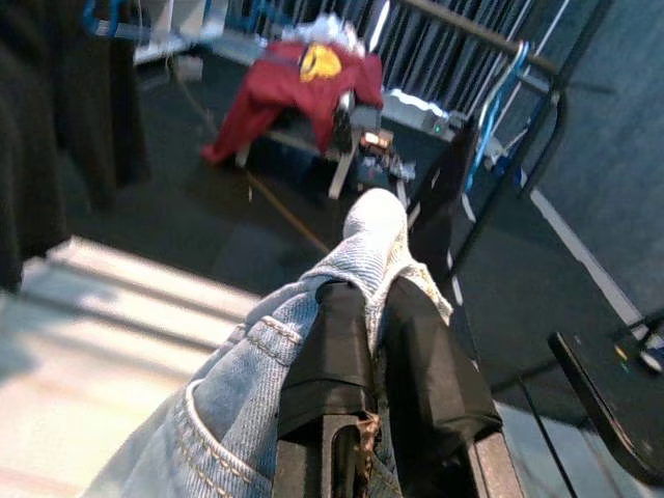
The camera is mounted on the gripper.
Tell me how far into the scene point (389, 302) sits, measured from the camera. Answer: Around 4 inches.
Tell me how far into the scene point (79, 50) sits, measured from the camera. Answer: Around 24 inches.
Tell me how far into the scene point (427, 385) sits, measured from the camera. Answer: Around 3 inches.
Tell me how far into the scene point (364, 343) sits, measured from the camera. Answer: Around 3 inches.
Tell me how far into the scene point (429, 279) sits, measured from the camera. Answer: Around 5 inches.
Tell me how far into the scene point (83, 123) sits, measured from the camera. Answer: Around 26 inches.
